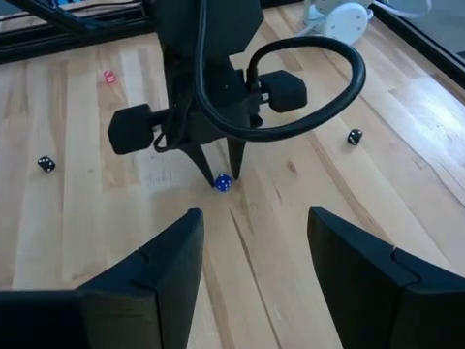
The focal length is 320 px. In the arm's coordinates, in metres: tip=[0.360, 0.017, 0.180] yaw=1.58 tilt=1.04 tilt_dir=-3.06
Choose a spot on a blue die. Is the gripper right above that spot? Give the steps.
Blue die: pixel (225, 180)
Spot straight below the gripper: (271, 342)
Error right in the picture ≈ -0.039 m
Error up in the picture ≈ 0.157 m
Picture right, in the arm's axes = (cos(yaw), sin(yaw)) = (cos(1.58), sin(1.58)) = (-0.009, 1.000)
Picture up, in the arm's axes = (-sin(yaw), cos(yaw)) = (-1.000, -0.009)
Move = error right × picture right + error up × picture up = -0.039 × (-0.009, 1.000) + 0.157 × (-1.000, -0.009) = (-0.157, -0.040) m
Target = tip + move = (0.360, 0.017) + (-0.157, -0.040) = (0.203, -0.023) m
Length of the move = √((-0.157)² + (-0.040)²) = 0.162 m
Lined up (within 0.02 m)? 0.162 ≥ 0.02, so no
